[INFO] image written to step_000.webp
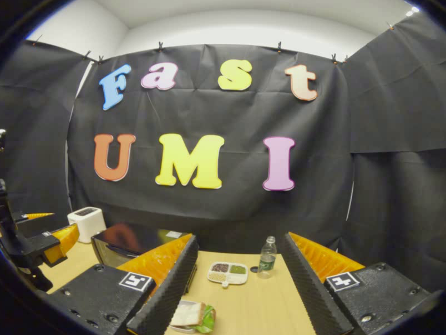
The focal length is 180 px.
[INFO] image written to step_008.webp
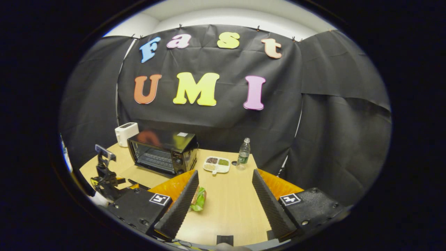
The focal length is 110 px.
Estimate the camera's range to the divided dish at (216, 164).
The divided dish at (216, 164) sits 24.4 inches from the camera.
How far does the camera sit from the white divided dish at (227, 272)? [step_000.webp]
The camera depth at the white divided dish at (227, 272) is 23.2 inches.
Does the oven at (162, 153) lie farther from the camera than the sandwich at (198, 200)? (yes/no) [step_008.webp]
Yes
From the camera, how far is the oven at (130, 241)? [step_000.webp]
The camera is separated from the oven at (130, 241) by 19.6 inches.
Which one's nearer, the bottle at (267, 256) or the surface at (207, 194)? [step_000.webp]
Comparing how far the bottle at (267, 256) and the surface at (207, 194) are from the camera, the nearer is the bottle at (267, 256).
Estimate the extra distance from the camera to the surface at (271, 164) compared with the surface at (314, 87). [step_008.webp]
The depth gap between the surface at (314, 87) and the farther surface at (271, 164) is 14.3 inches.
